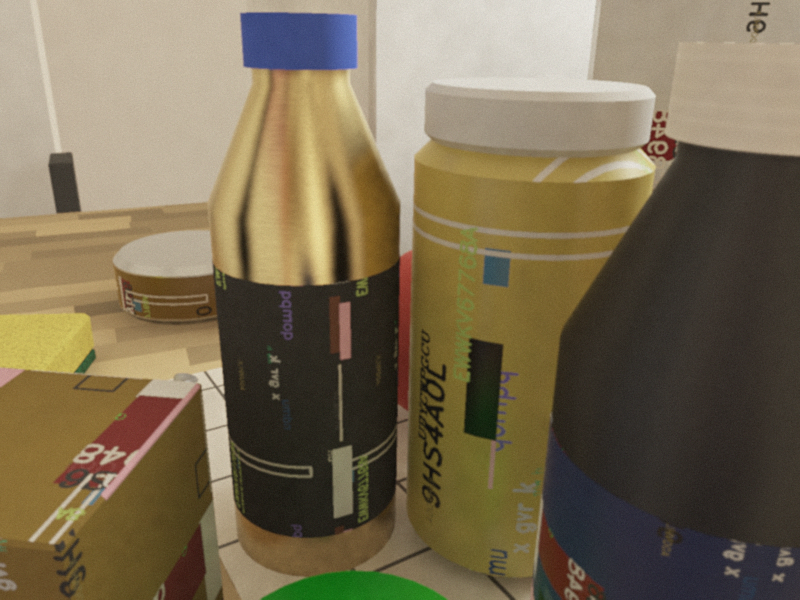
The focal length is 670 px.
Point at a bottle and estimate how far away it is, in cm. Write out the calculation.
Location: (307, 303)
Endpoints: (215, 294), (399, 294)
Apparent span = 399 - 215 = 184 px
Physical span ≈ 5.1 cm
Distance = focal length · physical span / apparent span = 670 · 5.1 / 184 = 18.6 cm
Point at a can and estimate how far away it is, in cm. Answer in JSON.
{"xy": [167, 278], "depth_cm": 37.4}
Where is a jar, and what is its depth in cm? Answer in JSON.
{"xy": [506, 291], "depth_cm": 16.9}
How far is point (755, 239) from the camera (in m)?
0.088
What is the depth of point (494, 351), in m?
0.176
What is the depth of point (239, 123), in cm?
17.7
